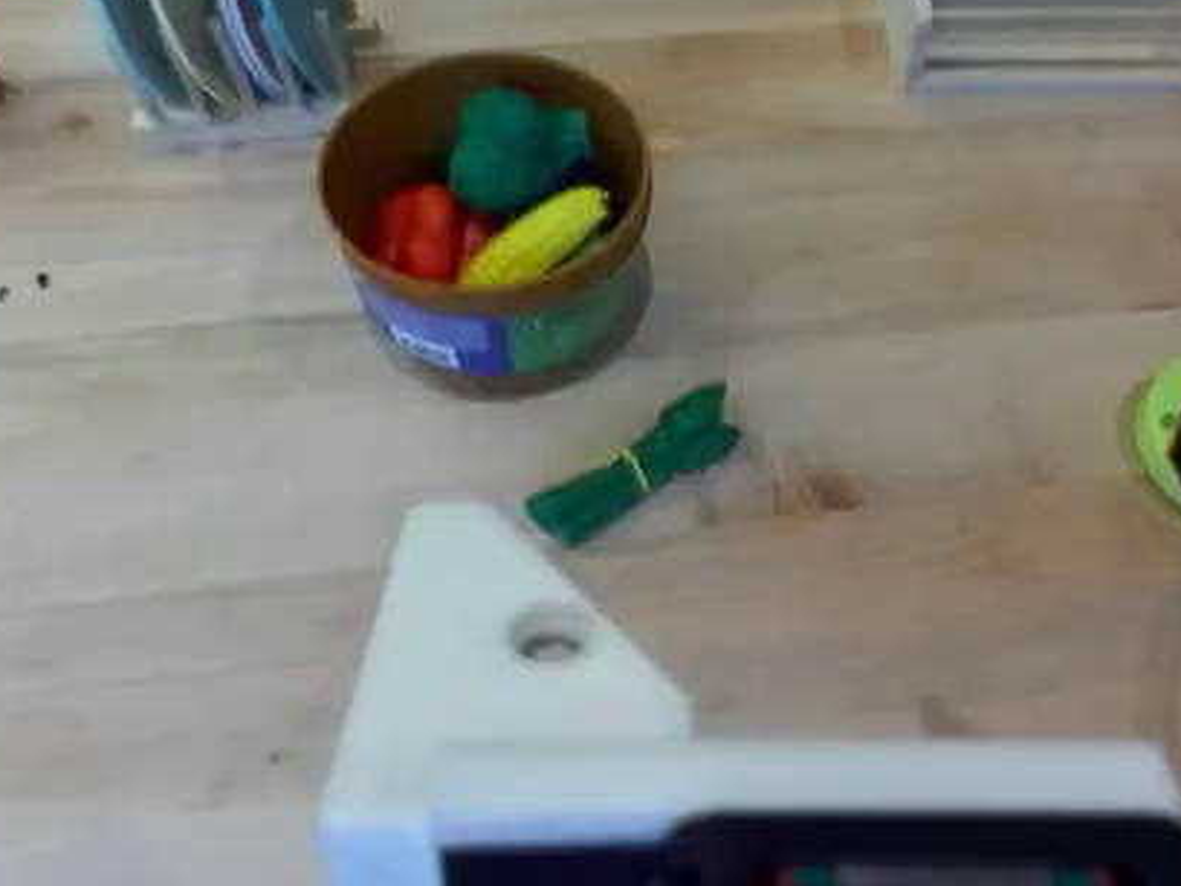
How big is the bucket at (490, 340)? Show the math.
True size ≈ 15.5 cm
Edges: (484, 53), (484, 395)
Apparent size = 395 - 53 = 342 px
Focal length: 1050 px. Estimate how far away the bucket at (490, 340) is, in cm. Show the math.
Depth = focal length × true size / apparent size = 1050 × 15.5 / 342 = 47.6 cm
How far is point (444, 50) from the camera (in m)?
0.622
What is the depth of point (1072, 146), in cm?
59.5
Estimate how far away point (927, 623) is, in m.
0.444
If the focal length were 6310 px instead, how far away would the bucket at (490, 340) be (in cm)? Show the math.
Depth = focal length × true size / apparent size = 6310 × 15.5 / 342 = 286.0 cm
